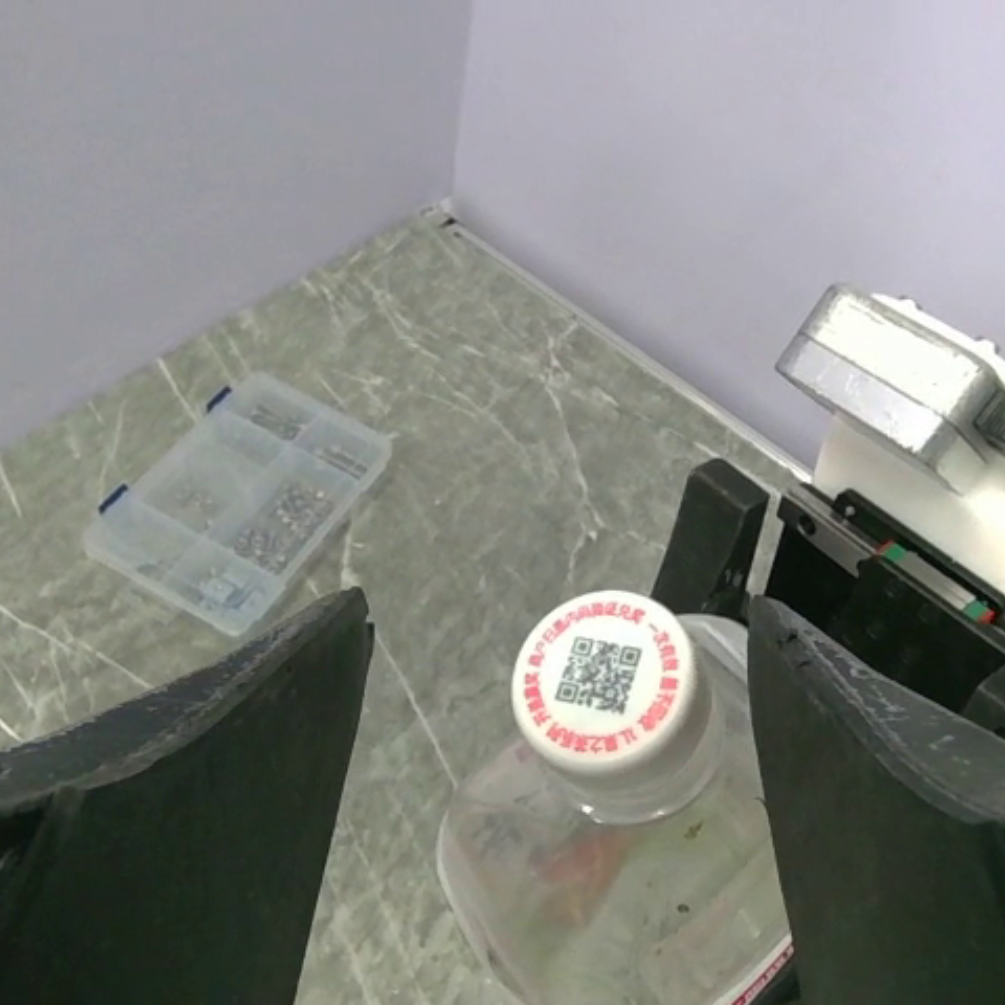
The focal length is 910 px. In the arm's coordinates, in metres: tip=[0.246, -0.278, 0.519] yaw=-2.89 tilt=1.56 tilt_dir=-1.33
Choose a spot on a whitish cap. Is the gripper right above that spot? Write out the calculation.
Whitish cap: at (610, 677)
Going straight down, the gripper lands at: (557, 614)
Gap right in the image: about 0.007 m
Gap up in the image: about -0.013 m
Image right, in the arm's axes = (cos(yaw), sin(yaw)) = (cos(-2.89), sin(-2.89)) = (-0.969, -0.249)
Image up, in the arm's axes = (-sin(yaw), cos(yaw)) = (0.249, -0.969)
Move = gap right * image right + gap up * image up = 0.007 * (-0.969, -0.249) + (-0.013) * (0.249, -0.969) = (-0.010, 0.011) m
Target = tip + move = (0.246, -0.278) + (-0.010, 0.011) = (0.236, -0.267) m
Length of the move = sqrt((-0.010)^2 + 0.011^2) = 0.015 m
Lined up (within 0.02 m)? 0.015 < 0.02, so yes
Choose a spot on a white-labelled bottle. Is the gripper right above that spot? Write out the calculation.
White-labelled bottle: at (631, 880)
Going straight down, the gripper lands at: (557, 614)
Gap right in the image: about 0.021 m
Gap up in the image: about -0.031 m
Image right, in the arm's axes = (cos(yaw), sin(yaw)) = (cos(-2.89), sin(-2.89)) = (-0.969, -0.249)
Image up, in the arm's axes = (-sin(yaw), cos(yaw)) = (0.249, -0.969)
Move = gap right * image right + gap up * image up = 0.021 * (-0.969, -0.249) + (-0.031) * (0.249, -0.969) = (-0.028, 0.025) m
Target = tip + move = (0.246, -0.278) + (-0.028, 0.025) = (0.218, -0.253) m
Length of the move = sqrt((-0.028)^2 + 0.025^2) = 0.038 m
Lined up (within 0.02 m)? 0.038 >= 0.02, so no
